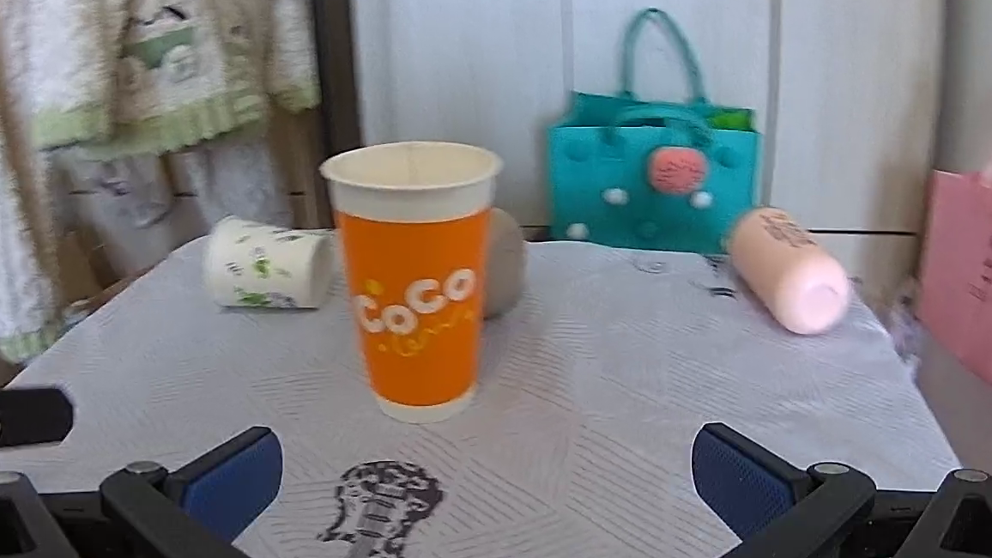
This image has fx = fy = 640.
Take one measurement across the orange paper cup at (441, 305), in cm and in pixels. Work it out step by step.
Real span ≈ 14.3 cm
Edges: (405, 142), (464, 407)
Apparent span = sqrt((464 - 405)^2 + (407 - 142)^2) = 271 px
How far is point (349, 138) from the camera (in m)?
1.275
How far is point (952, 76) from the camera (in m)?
0.858
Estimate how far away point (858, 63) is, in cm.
89.3
